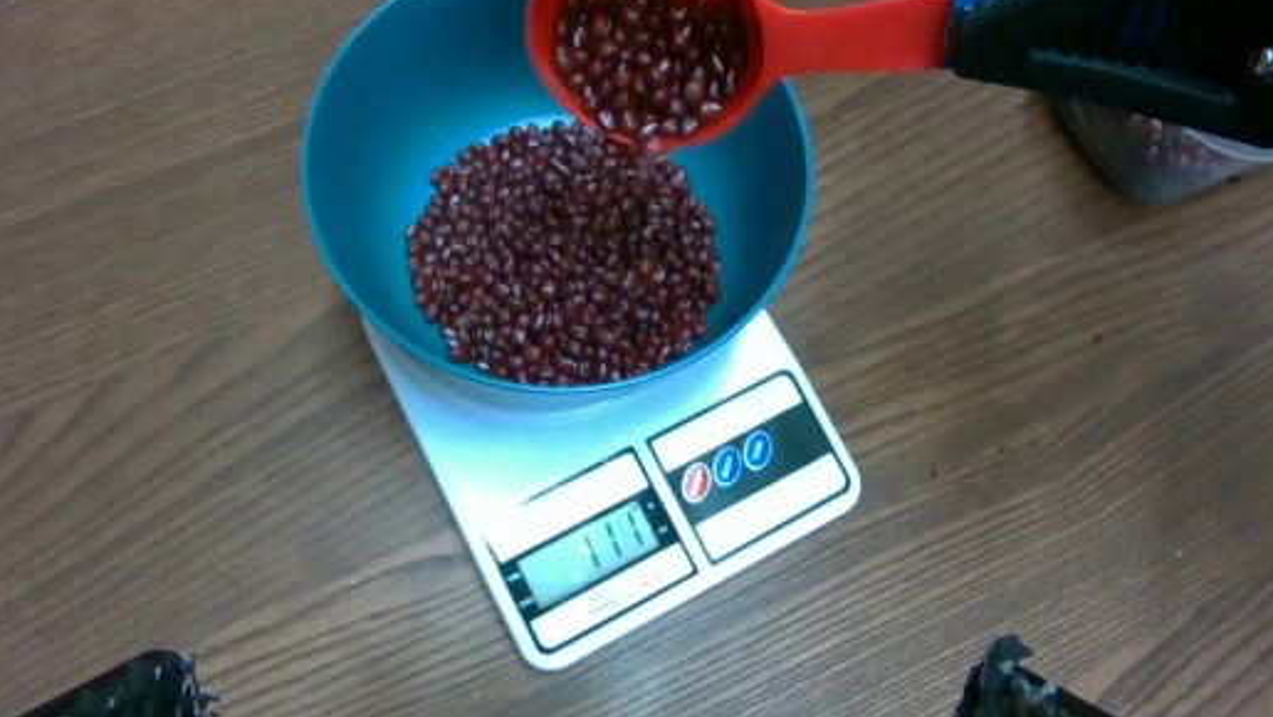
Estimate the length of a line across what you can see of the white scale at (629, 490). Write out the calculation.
Real span ≈ 15.2 cm
Edges: (450, 503), (782, 337)
Span in pixels = √((782 - 450)² + (503 - 337)²) = 371 px
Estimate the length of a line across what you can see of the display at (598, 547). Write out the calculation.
Real span ≈ 5.2 cm
Edges: (530, 584), (648, 522)
Span in pixels = √((648 - 530)² + (584 - 522)²) = 133 px
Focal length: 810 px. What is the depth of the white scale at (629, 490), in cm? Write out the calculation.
Distance = focal length × real span / span in pixels = 810 × 15.2 / 371 = 33.2 cm
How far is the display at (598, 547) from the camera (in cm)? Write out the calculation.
Distance = focal length × real span / span in pixels = 810 × 5.2 / 133 = 31.7 cm
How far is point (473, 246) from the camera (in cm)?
31.6
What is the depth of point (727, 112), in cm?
21.7
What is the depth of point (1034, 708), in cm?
8.4
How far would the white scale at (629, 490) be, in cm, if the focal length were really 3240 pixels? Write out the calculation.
Distance = focal length × real span / span in pixels = 3240 × 15.2 / 371 = 132.7 cm
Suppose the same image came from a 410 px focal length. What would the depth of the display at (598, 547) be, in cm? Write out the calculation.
Distance = focal length × real span / span in pixels = 410 × 5.2 / 133 = 16.0 cm
